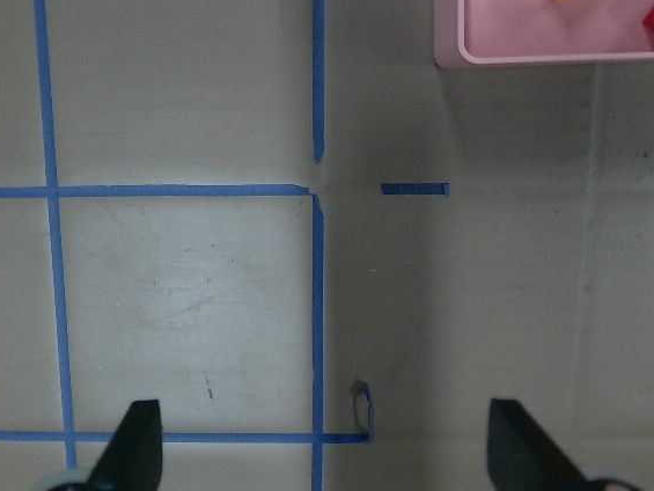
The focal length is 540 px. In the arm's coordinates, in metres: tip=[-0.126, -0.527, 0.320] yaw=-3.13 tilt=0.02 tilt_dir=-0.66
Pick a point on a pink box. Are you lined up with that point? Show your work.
Pink box: pixel (498, 16)
Where the gripper would land: (309, 242)
Error right in the picture ≈ 0.162 m
Error up in the picture ≈ 0.192 m
Picture right, in the arm's axes = (cos(yaw), sin(yaw)) = (cos(-3.13), sin(-3.13)) = (-1.000, -0.012)
Picture up, in the arm's axes = (-sin(yaw), cos(yaw)) = (0.012, -1.000)
Move = error right × picture right + error up × picture up = 0.162 × (-1.000, -0.012) + 0.192 × (0.012, -1.000) = (-0.160, -0.194) m
Target = tip + move = (-0.126, -0.527) + (-0.160, -0.194) = (-0.286, -0.721) m
Length of the move = √((-0.160)² + (-0.194)²) = 0.251 m
Lined up (within 0.02 m)? 0.251 ≥ 0.02, so no
